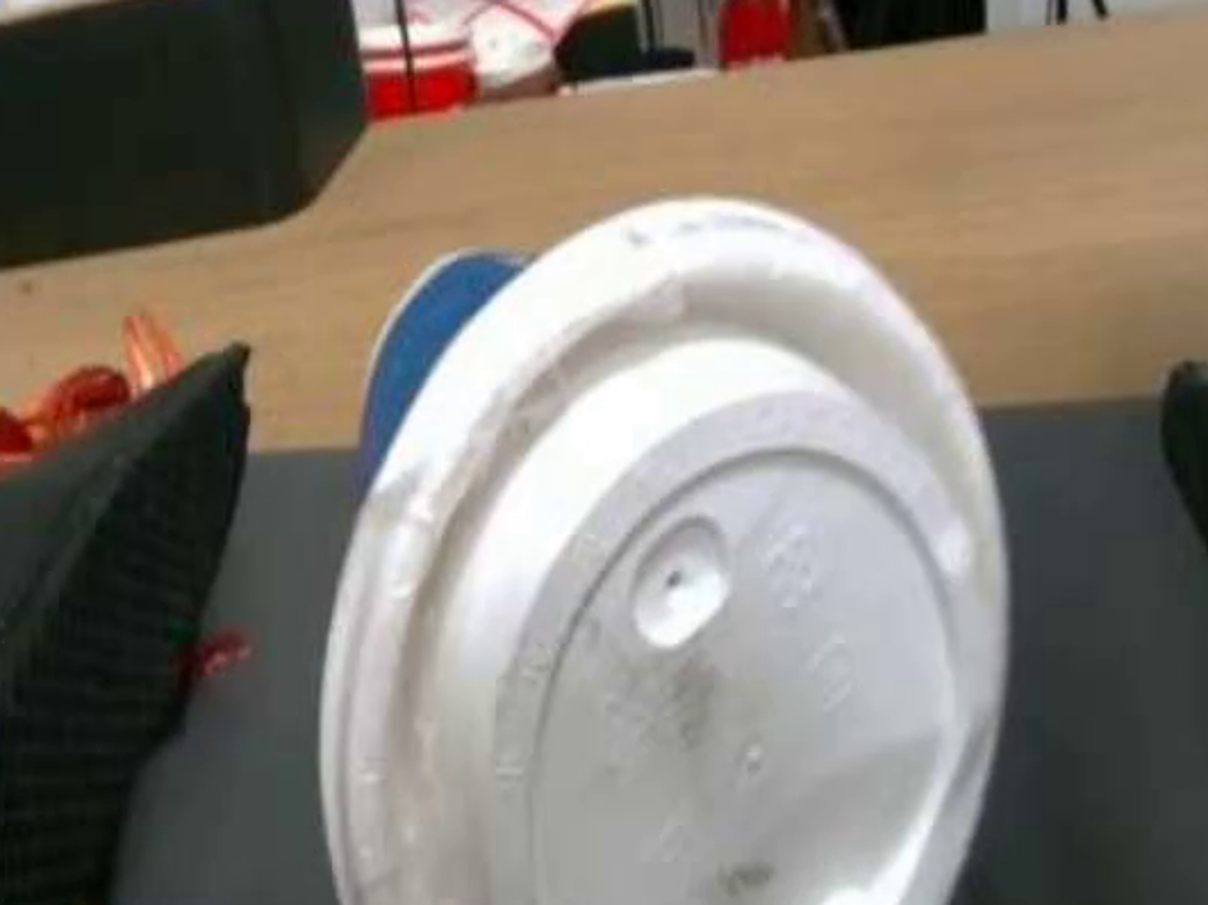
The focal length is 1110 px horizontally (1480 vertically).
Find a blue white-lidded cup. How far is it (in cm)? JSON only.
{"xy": [669, 649], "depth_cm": 12.2}
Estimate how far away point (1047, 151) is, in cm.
36.2
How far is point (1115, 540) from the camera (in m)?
0.215
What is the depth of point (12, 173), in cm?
46.4
